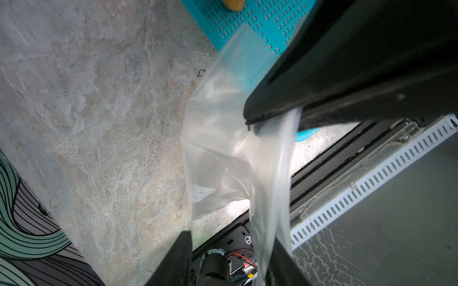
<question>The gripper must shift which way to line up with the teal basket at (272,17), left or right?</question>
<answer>Right.</answer>
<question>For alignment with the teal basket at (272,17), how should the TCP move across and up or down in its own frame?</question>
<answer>Right 3.8 in and up 6.4 in.</answer>
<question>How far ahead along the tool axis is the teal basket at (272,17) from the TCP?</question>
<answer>~13.7 in.</answer>
